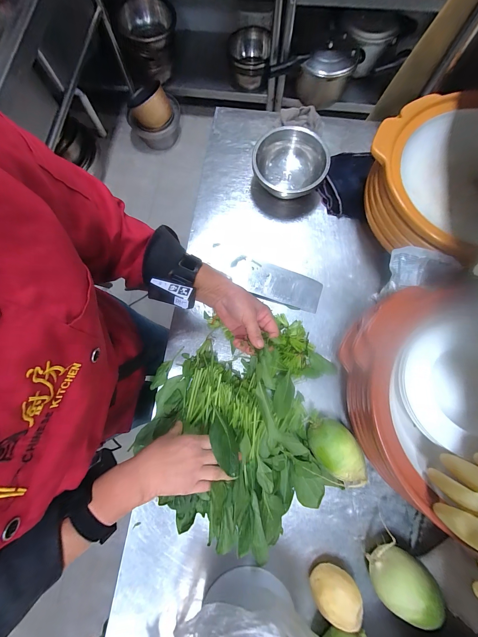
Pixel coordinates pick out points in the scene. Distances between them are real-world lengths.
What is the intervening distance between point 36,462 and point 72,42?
1884 mm

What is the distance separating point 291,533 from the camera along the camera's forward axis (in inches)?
18.59

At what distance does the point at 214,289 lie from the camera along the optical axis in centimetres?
39.6

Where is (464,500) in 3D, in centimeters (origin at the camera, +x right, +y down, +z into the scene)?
(27.5, 22.2, 30.3)

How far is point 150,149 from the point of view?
170.7cm

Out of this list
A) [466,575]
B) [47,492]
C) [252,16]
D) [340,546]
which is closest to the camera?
[47,492]

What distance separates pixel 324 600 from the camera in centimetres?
41.1

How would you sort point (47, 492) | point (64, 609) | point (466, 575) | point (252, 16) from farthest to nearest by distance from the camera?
point (252, 16), point (64, 609), point (466, 575), point (47, 492)

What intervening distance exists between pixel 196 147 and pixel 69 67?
0.744 metres

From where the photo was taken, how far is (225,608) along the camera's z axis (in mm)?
344

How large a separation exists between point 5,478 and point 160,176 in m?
1.881

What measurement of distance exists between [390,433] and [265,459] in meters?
0.216

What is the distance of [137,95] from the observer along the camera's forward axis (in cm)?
158.8

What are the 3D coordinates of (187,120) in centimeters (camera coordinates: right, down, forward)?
(-36.9, -142.4, 178.6)

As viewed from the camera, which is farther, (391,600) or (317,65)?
(317,65)

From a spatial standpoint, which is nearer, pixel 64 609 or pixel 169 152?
pixel 64 609

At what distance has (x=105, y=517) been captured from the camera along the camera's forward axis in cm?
30.4

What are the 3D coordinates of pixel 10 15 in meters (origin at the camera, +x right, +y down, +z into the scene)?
(-1.045, -1.386, 1.136)

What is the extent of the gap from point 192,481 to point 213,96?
2.004 metres

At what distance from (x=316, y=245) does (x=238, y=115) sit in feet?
1.463

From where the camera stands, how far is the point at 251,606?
350 millimetres

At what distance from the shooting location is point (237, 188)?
64.0 cm
